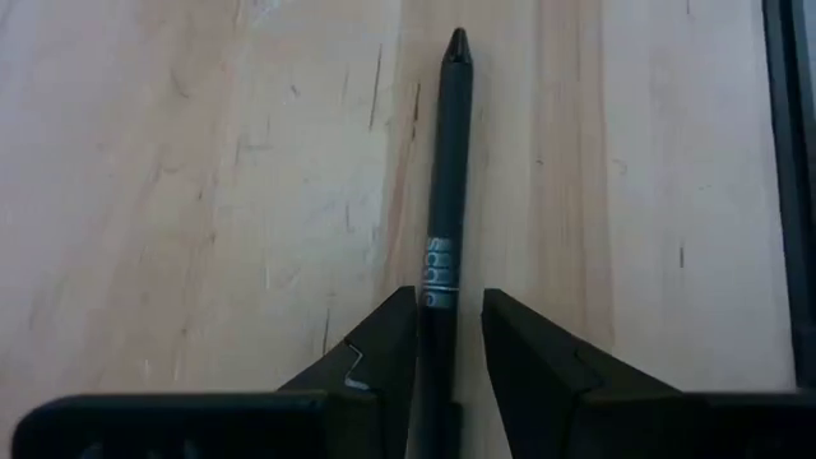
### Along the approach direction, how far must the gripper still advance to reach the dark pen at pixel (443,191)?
That'd be 10mm.

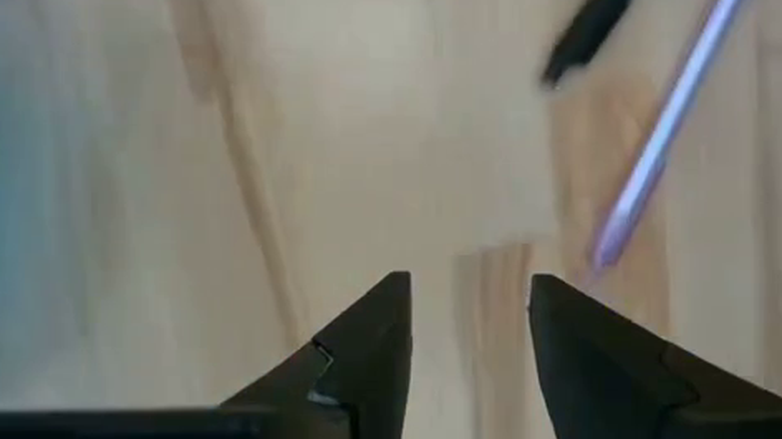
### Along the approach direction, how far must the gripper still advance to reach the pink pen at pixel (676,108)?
That'd be 103mm.

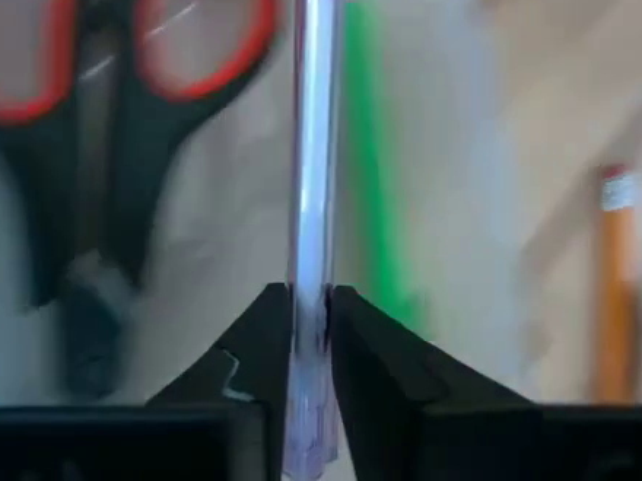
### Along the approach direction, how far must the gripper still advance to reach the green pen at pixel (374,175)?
That'd be 46mm.

